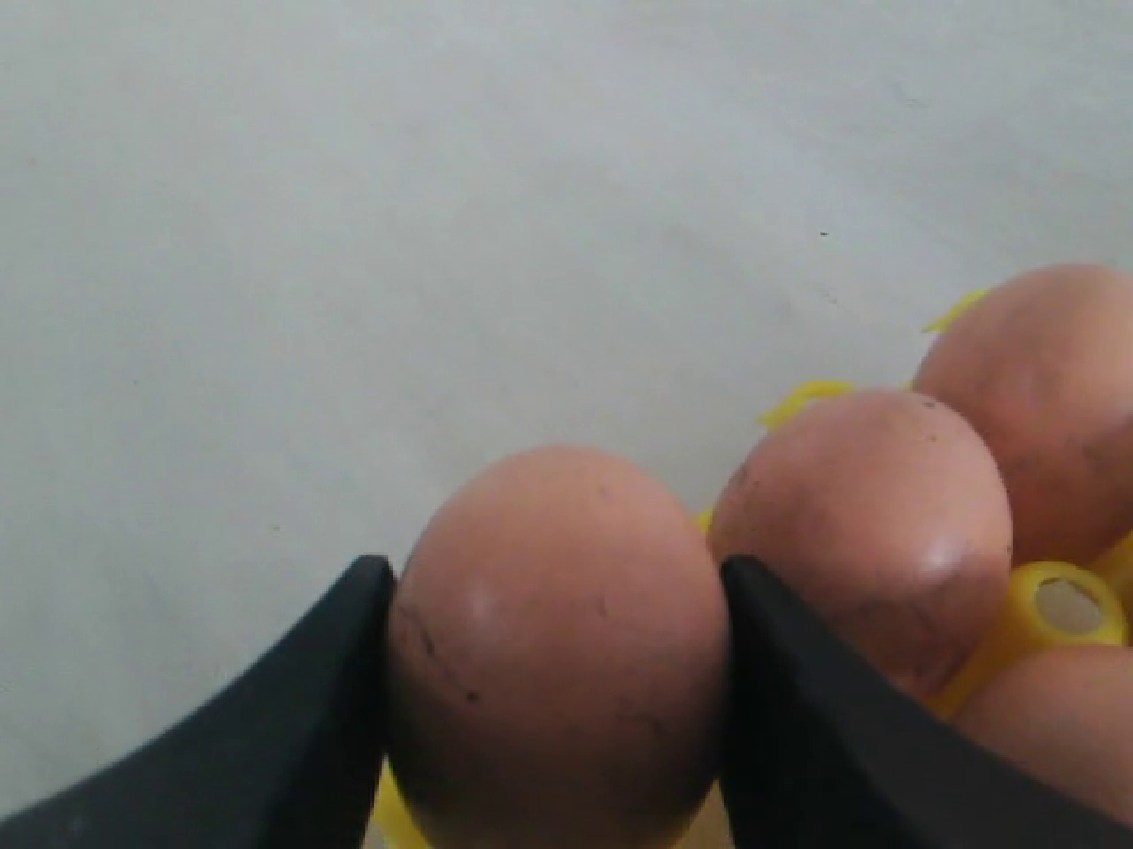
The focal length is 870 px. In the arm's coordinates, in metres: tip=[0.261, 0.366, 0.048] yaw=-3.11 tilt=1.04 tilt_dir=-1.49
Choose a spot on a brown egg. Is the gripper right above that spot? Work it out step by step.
Brown egg: pixel (558, 664)
Going straight down, the gripper lands at: (560, 619)
Offset right in the image ≈ 0.001 m
Offset up in the image ≈ -0.017 m
Image right, in the arm's axes = (cos(yaw), sin(yaw)) = (cos(-3.11), sin(-3.11)) = (-1.000, -0.032)
Image up, in the arm's axes = (-sin(yaw), cos(yaw)) = (0.032, -1.000)
Move = offset right * image right + offset up * image up = 0.001 * (-1.000, -0.032) + (-0.017) * (0.032, -1.000) = (-0.002, 0.017) m
Goal = tip + move = (0.261, 0.366) + (-0.002, 0.017) = (0.259, 0.383) m
Distance to move = sqrt((-0.002)^2 + 0.017^2) = 0.017 m
Lined up (within 0.02 m)? 0.017 < 0.02, so yes
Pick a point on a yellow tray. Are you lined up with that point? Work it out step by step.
Yellow tray: pixel (1025, 623)
Going straight down, the gripper lands at: (560, 619)
Offset right in the image ≈ 0.064 m
Offset up in the image ≈ 0.001 m
Image right, in the arm's axes = (cos(yaw), sin(yaw)) = (cos(-3.11), sin(-3.11)) = (-1.000, -0.032)
Image up, in the arm's axes = (-sin(yaw), cos(yaw)) = (0.032, -1.000)
Move = offset right * image right + offset up * image up = 0.064 * (-1.000, -0.032) + 0.001 * (0.032, -1.000) = (-0.064, -0.003) m
Goal = tip + move = (0.261, 0.366) + (-0.064, -0.003) = (0.197, 0.363) m
Distance to move = sqrt((-0.064)^2 + (-0.003)^2) = 0.064 m
Lined up (within 0.02 m)? 0.064 >= 0.02, so no
